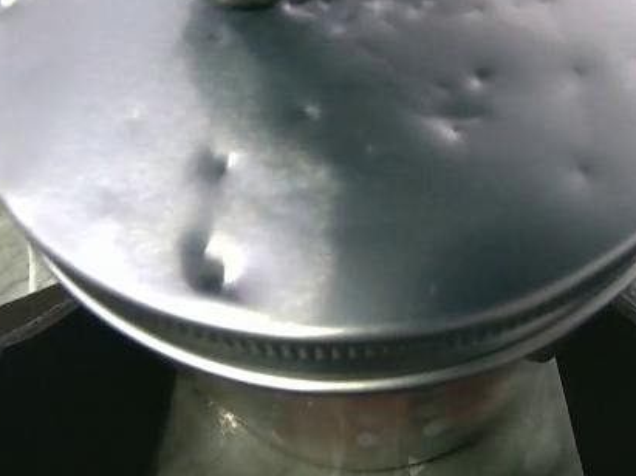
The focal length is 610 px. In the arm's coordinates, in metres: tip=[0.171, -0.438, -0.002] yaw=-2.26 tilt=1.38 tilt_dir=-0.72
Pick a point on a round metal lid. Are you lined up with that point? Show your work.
Round metal lid: pixel (421, 149)
Going straight down, the gripper lands at: (370, 255)
Offset right in the picture ≈ -0.003 m
Offset up in the picture ≈ -0.025 m (as if seen from straight overhead; perspective puts the point's pixel above the landing spot)
Picture right, in the arm's axes = (cos(yaw), sin(yaw)) = (cos(-2.26), sin(-2.26)) = (-0.636, -0.772)
Picture up, in the arm's axes = (-sin(yaw), cos(yaw)) = (0.772, -0.636)
Move = offset right × picture right + offset up × picture up = -0.003 × (-0.636, -0.772) + (-0.025) × (0.772, -0.636) = (-0.017, 0.018) m
Target = tip + move = (0.171, -0.438) + (-0.017, 0.018) = (0.154, -0.420) m
Length of the move = √((-0.017)² + 0.018²) = 0.025 m
Lined up (within 0.02 m)? 0.025 ≥ 0.02, so no
